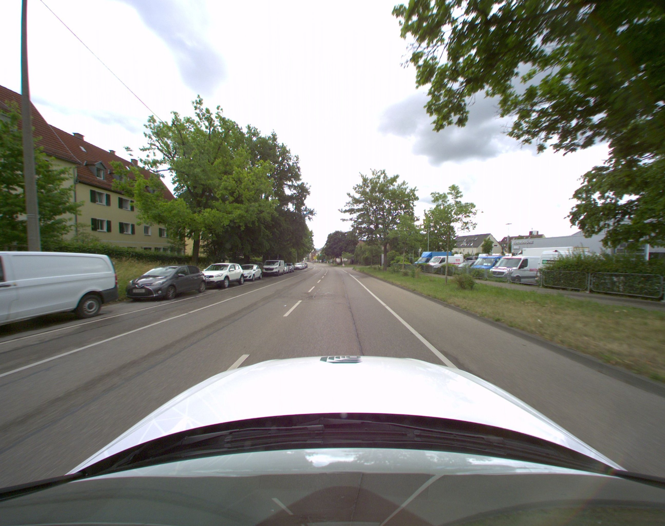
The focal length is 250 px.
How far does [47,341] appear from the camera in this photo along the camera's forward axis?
198 inches

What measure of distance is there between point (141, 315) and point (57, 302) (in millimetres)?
1824

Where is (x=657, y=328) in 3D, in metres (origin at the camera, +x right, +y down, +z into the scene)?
(5.93, 1.21, 4.60)

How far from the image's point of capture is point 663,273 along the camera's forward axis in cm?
838

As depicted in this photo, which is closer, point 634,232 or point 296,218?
point 634,232

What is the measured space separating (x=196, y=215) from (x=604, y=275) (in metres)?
24.5

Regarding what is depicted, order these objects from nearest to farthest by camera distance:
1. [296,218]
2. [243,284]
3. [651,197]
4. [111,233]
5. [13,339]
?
[13,339] → [651,197] → [243,284] → [111,233] → [296,218]

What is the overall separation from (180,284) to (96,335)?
660 cm

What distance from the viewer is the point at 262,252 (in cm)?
3465

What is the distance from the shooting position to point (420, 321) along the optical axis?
634 centimetres

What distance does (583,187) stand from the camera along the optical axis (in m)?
10.4

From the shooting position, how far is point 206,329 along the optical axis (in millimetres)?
5969

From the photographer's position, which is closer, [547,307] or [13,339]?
[13,339]

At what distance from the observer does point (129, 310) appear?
845 centimetres

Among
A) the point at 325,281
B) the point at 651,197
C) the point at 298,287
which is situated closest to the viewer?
the point at 651,197

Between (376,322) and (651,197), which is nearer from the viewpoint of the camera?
(376,322)

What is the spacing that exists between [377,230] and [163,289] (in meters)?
20.5

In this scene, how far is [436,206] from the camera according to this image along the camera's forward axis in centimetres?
1370

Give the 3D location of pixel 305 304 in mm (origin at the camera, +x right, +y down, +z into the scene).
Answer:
(-1205, 1580, 9348)

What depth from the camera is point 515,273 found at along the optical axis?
61.4 ft

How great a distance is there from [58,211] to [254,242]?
21.4 metres

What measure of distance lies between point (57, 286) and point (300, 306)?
6500 millimetres

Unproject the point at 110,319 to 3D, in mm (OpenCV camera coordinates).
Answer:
(-6489, 1625, 7113)
